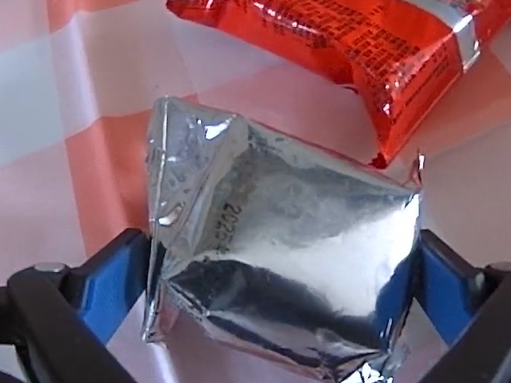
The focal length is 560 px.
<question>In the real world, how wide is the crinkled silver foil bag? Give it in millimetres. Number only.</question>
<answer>67</answer>
